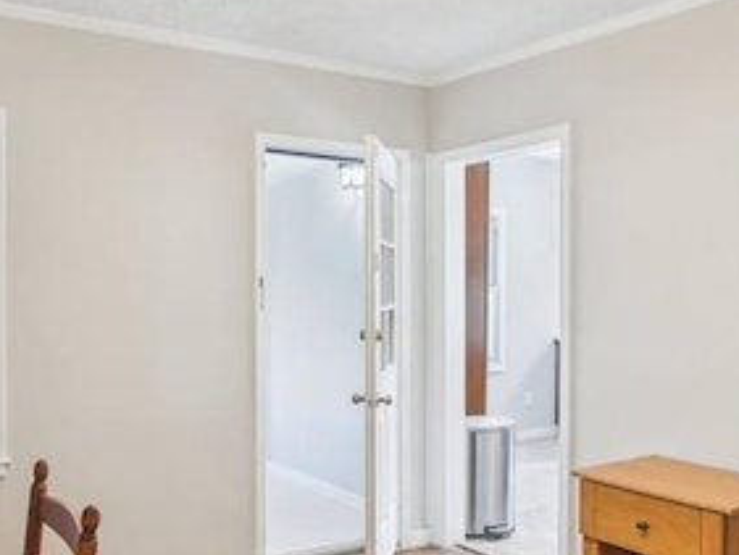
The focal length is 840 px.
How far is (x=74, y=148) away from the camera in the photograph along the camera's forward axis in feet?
11.1

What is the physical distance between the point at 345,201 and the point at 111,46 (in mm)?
2313

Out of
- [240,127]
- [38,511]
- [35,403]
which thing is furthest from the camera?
[240,127]

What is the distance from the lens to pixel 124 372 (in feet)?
11.5

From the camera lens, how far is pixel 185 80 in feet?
12.1

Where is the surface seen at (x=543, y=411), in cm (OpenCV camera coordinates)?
(153, 121, 778)

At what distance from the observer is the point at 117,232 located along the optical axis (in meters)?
3.50

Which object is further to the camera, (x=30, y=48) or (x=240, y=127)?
(x=240, y=127)

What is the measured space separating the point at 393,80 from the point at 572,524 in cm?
233

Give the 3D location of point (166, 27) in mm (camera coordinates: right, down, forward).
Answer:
(-888, -1090, 3559)

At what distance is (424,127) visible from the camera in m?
4.57

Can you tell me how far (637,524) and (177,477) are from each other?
6.22 feet

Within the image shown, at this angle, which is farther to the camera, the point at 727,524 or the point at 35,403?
the point at 35,403

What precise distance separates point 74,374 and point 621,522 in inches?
85.5

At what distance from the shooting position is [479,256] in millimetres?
4978

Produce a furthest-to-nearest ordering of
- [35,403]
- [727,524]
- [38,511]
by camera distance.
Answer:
1. [35,403]
2. [727,524]
3. [38,511]

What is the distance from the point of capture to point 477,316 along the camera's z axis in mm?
4873

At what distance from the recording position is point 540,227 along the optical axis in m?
7.78

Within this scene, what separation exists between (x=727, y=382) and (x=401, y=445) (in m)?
1.70

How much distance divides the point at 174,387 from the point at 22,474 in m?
0.75

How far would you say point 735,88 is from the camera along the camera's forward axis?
326 centimetres

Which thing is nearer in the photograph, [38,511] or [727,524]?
[38,511]

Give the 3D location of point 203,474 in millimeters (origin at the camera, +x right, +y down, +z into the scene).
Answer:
(-763, 899, 3752)
